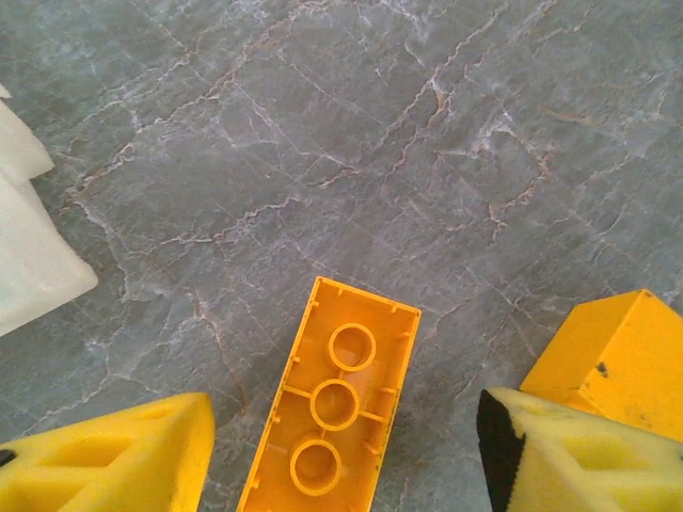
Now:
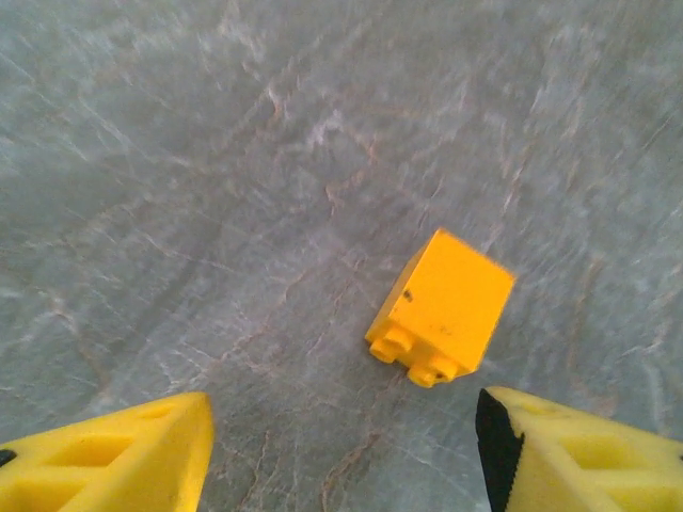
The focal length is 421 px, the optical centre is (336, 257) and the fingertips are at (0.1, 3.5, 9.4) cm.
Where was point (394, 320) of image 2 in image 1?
[584, 397]
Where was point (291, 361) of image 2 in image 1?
[437, 404]
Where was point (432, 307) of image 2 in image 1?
[630, 386]
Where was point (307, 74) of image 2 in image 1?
[477, 62]
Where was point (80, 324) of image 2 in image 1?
[225, 334]
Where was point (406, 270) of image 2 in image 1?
[573, 316]
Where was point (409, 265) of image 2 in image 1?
[577, 310]
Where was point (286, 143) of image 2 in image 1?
[448, 147]
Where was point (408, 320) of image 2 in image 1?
[602, 400]
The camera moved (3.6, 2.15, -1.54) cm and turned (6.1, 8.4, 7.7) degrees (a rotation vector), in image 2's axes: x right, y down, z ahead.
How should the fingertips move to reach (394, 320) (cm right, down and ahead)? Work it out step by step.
In image 1: (584, 397)
Lens distortion: small
Corrected for the turn = (584, 397) rotated by (-6.1, -8.4, -7.7) degrees = (532, 406)
Parallax in x = 532 − 394 = 138 px
Pixels from centre = 532 − 336 = 196 px
Depth = (focal length × move right − pixels from centre × move ahead) / parallax = (421 × 3.6 − 196 × (-1.54)) / 138 = (1515.6 − (-301.84)) / 138 = 1817.44 / 138 = 13.2 cm
Right of the camera = (x − centre x) × depth / focal length = (394 − 336) × 13.2 / 421 = 1.8 cm
Down from the camera = (y − centre y) × depth / focal length = (320 − 257) × 13.2 / 421 = 2.0 cm
From the fingertips = (right, down, depth) − fingertips = (1.8, 2.0, 13.2) − (0.1, 3.5, 9.4) = (1.7, -1.5, 3.8) cm
Between the fingers? no
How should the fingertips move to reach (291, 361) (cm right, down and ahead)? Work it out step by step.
In image 1: (437, 404)
Lens distortion: small
Corrected for the turn = (437, 404) rotated by (-6.1, -8.4, -7.7) degrees = (398, 440)
Parallax in x = 398 − 291 = 107 px
Pixels from centre = 398 − 336 = 62 px
Depth = (focal length × move right − pixels from centre × move ahead) / parallax = (421 × 3.6 − 62 × (-1.54)) / 107 = (1515.6 − (-95.48)) / 107 = 1611.08 / 107 = 15.1 cm
Right of the camera = (x − centre x) × depth / focal length = (291 − 336) × 15.1 / 421 = -1.6 cm
Down from the camera = (y − centre y) × depth / focal length = (361 − 257) × 15.1 / 421 = 3.7 cm
From the fingertips = (right, down, depth) − fingertips = (-1.6, 3.7, 15.1) − (0.1, 3.5, 9.4) = (-1.7, 0.2, 5.7) cm
Between the fingers? no
